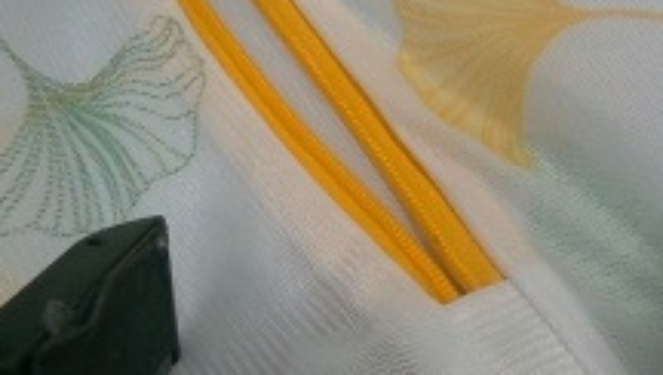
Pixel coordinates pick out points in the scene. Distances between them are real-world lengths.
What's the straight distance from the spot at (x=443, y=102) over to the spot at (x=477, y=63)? 9 mm.
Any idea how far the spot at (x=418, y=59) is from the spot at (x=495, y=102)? 16 mm.
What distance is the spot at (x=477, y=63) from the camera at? 110 mm.
